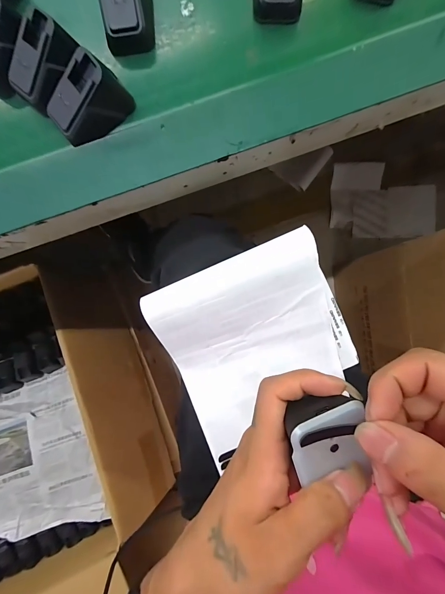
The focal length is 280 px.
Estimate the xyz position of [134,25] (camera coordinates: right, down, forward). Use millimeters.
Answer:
(-75, -230, 237)

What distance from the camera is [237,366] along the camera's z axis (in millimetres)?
305

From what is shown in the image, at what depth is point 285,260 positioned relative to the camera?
0.26 metres

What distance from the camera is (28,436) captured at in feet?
1.95

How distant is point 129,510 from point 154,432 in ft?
0.50

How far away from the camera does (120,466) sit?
1.869 feet

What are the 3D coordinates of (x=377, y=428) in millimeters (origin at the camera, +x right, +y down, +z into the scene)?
(73, 62, 132)

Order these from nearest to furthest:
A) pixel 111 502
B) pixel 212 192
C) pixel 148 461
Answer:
1. pixel 111 502
2. pixel 148 461
3. pixel 212 192

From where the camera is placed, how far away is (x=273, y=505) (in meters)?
0.15

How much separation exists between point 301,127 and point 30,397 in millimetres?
710

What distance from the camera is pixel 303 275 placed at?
258 mm

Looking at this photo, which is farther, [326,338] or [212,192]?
[212,192]

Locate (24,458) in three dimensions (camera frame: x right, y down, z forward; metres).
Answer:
(-0.419, 0.341, 0.590)

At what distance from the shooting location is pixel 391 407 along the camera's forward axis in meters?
0.14

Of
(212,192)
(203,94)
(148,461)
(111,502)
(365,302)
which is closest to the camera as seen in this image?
(203,94)

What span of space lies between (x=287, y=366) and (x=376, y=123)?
0.27m

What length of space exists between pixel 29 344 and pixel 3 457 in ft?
0.78

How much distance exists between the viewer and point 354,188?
0.95 metres

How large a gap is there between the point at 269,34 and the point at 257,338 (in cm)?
28.5

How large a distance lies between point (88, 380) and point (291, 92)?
1.942 ft

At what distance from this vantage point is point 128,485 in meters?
0.57

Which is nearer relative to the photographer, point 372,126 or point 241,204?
point 372,126

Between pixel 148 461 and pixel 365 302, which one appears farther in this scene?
pixel 365 302
